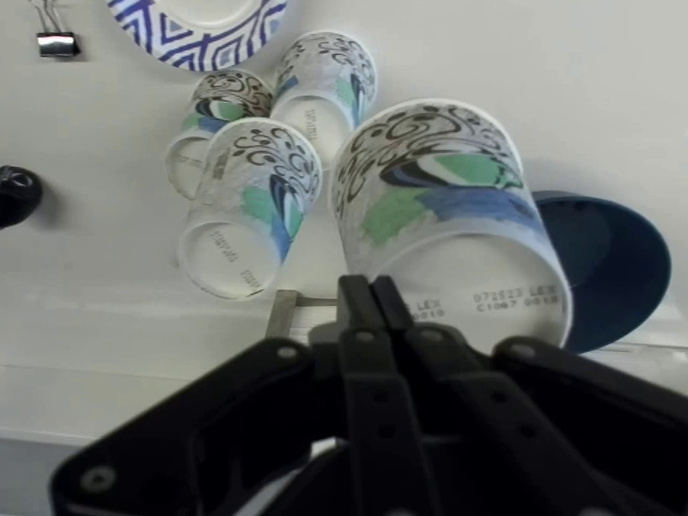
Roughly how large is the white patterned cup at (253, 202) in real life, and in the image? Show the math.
True size ≈ 12.6 cm
Endpoints: (223, 298), (278, 123)
Apparent size = √((278 − 223)² + (298 − 123)²) = 183 px
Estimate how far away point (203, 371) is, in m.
0.737
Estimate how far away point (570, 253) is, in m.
0.536
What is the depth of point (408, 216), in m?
0.174
